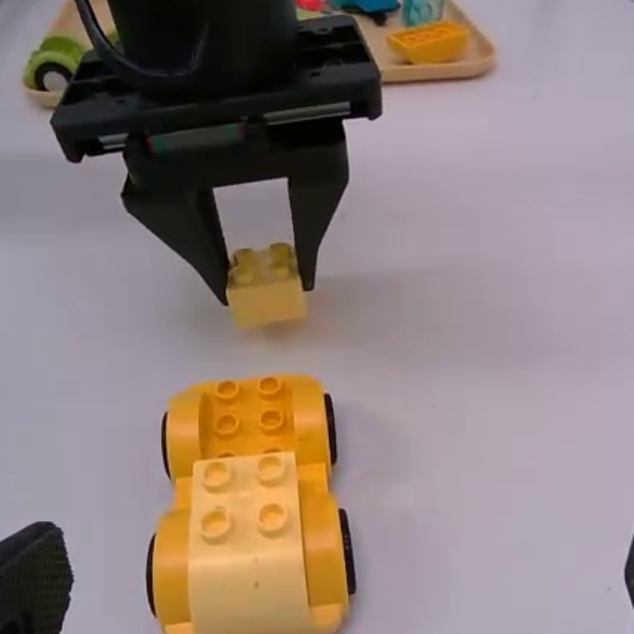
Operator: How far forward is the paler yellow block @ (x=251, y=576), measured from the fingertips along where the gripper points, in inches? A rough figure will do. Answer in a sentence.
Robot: Looking down the gripper's axis, the fingertips are behind the paler yellow block @ (x=251, y=576) by 2 inches.
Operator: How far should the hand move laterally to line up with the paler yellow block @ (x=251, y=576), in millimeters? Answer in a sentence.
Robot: Relative to the jaws, the side-to-side position of the paler yellow block @ (x=251, y=576) is 26 millimeters to the left.
